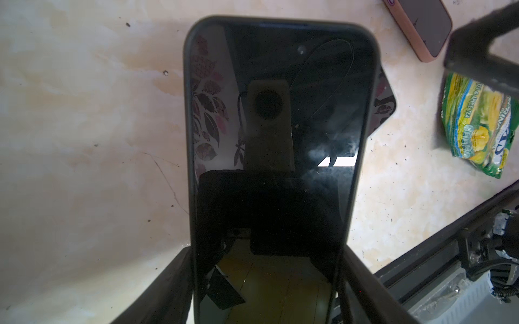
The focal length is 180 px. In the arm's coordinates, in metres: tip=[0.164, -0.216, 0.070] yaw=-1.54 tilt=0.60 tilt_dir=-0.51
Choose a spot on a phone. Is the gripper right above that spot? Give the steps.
Phone: at (301, 145)
Going straight down, the gripper lands at: (235, 221)
Offset right in the image ≈ 0.009 m
Offset up in the image ≈ 0.053 m
Image right, in the arm's axes = (cos(yaw), sin(yaw)) = (cos(-1.54), sin(-1.54)) = (0.031, -1.000)
Image up, in the arm's axes = (-sin(yaw), cos(yaw)) = (1.000, 0.031)
Move = offset right · image right + offset up · image up = 0.009 · (0.031, -1.000) + 0.053 · (1.000, 0.031) = (0.053, -0.007) m
Goal = tip + move = (0.164, -0.216) + (0.053, -0.007) = (0.217, -0.223) m
Distance to move = √(0.053² + (-0.007)²) = 0.053 m
Lined up (within 0.02 m)? 0.053 ≥ 0.02, so no
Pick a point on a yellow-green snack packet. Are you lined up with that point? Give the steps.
Yellow-green snack packet: at (474, 131)
Going straight down, the gripper lands at: (235, 221)
Offset right in the image ≈ 0.300 m
Offset up in the image ≈ 0.083 m
Image right, in the arm's axes = (cos(yaw), sin(yaw)) = (cos(-1.54), sin(-1.54)) = (0.031, -1.000)
Image up, in the arm's axes = (-sin(yaw), cos(yaw)) = (1.000, 0.031)
Move = offset right · image right + offset up · image up = 0.300 · (0.031, -1.000) + 0.083 · (1.000, 0.031) = (0.092, -0.297) m
Goal = tip + move = (0.164, -0.216) + (0.092, -0.297) = (0.256, -0.513) m
Distance to move = √(0.092² + (-0.297)²) = 0.311 m
Lined up (within 0.02 m)? 0.311 ≥ 0.02, so no
